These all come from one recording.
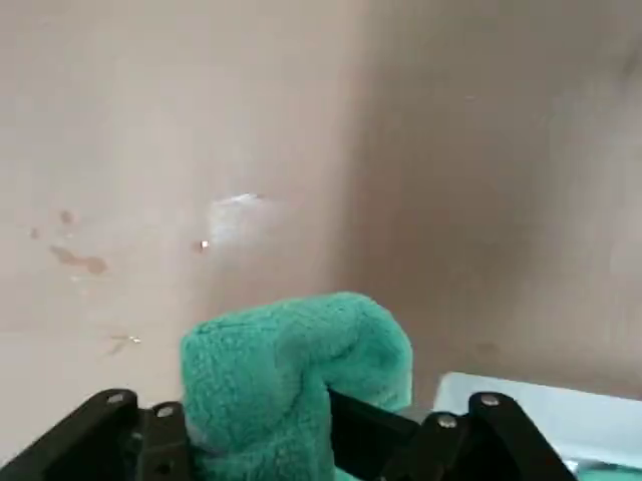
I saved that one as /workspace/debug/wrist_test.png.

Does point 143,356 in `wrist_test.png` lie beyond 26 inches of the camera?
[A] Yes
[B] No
B
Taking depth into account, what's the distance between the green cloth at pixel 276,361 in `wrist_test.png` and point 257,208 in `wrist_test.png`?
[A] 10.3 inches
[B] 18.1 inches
A
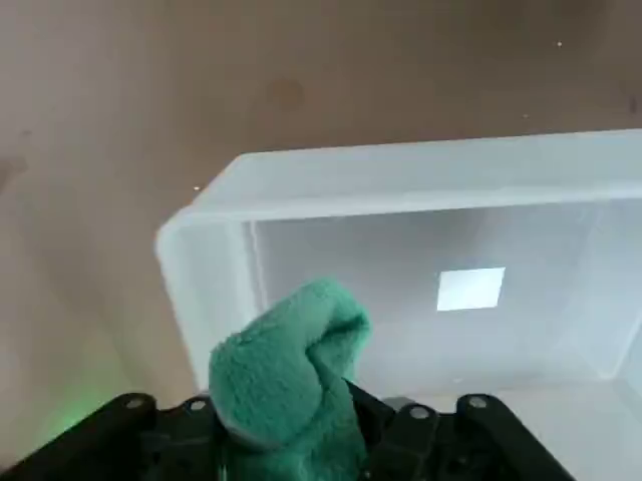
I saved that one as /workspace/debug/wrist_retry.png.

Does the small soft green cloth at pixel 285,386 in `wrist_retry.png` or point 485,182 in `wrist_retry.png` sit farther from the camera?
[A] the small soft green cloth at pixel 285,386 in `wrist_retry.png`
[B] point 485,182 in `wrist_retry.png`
B
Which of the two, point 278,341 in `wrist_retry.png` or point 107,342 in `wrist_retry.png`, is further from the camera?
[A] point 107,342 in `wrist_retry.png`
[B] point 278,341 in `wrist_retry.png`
A
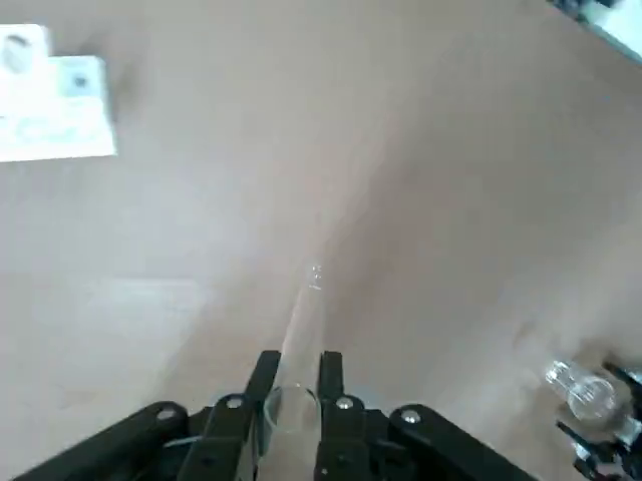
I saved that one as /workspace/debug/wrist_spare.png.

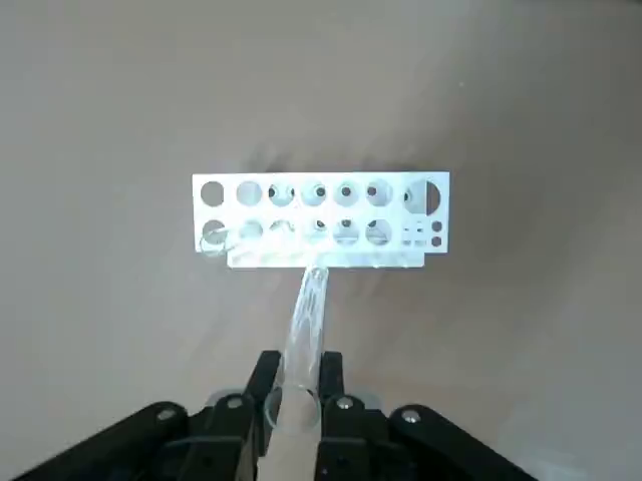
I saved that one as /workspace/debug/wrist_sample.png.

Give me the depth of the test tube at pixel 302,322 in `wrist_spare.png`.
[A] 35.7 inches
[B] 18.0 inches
B
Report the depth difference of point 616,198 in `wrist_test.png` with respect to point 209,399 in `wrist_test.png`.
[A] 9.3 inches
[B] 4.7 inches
A
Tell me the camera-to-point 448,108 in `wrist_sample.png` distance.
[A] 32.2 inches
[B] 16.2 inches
B
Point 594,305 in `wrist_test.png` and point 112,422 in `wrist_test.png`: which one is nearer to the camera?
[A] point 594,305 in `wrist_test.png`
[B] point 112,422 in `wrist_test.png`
B
